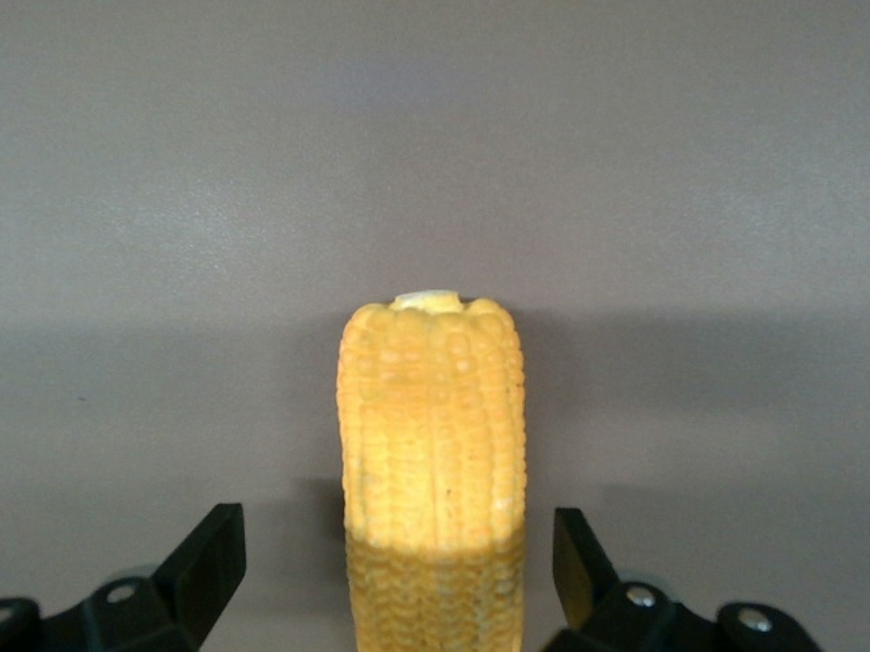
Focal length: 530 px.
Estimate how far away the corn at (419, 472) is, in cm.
13.7
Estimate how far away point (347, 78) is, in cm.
16.3
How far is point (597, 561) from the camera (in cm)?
11.8
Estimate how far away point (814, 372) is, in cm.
16.2
